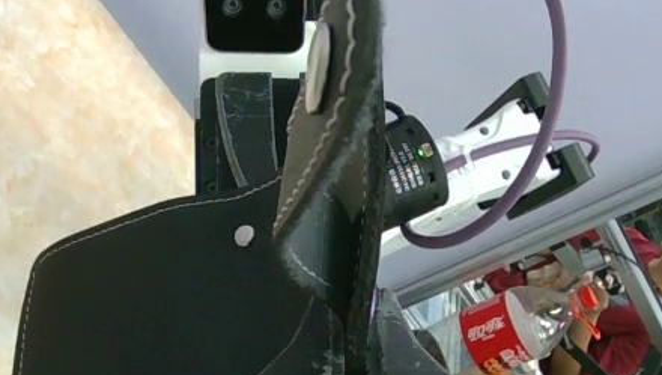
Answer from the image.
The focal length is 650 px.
Please tell me the depth of pixel <83, 187> as seen from the camera.
a. 66.0 centimetres
b. 45.2 centimetres
c. 31.0 centimetres
a. 66.0 centimetres

Distance between pixel <527, 297> and pixel <83, 187> please
a. 61.5 centimetres
b. 99.2 centimetres
a. 61.5 centimetres

Work out how far pixel <527, 297> is from the camera's viewpoint.
a. 201.1 centimetres
b. 92.5 centimetres
c. 42.6 centimetres
d. 437.1 centimetres
b. 92.5 centimetres

I need to know which of pixel <570, 250> and pixel <211, 131> is farther from the camera.
a. pixel <211, 131>
b. pixel <570, 250>
b. pixel <570, 250>

I need to know if pixel <119, 345> is closer than 8.2 centimetres to the camera.
a. Yes
b. No
b. No

For pixel <340, 204> and pixel <492, 185>, whose distance to the camera is larger?
a. pixel <492, 185>
b. pixel <340, 204>
a. pixel <492, 185>

How much is the distance from pixel <119, 345> to pixel <211, 131>?
a. 2.5 centimetres
b. 1.2 centimetres
c. 10.9 centimetres
d. 5.2 centimetres
c. 10.9 centimetres

distance pixel <492, 185> and pixel <340, 204>
a. 35.5 centimetres
b. 16.6 centimetres
a. 35.5 centimetres

